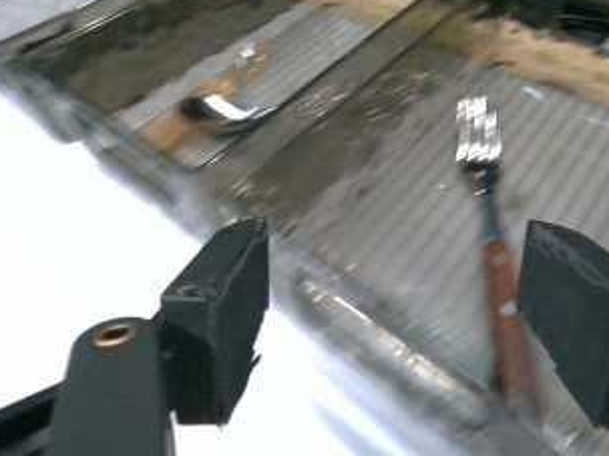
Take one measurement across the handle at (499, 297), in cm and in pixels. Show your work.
Actual span ≈ 7.8 cm
Opposite edges: (490, 241), (518, 400)
Span in pixels = √((518 − 490)² + (400 − 241)²) = 161 px
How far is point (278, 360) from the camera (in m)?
0.204
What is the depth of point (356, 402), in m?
0.191
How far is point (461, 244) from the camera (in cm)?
23.8
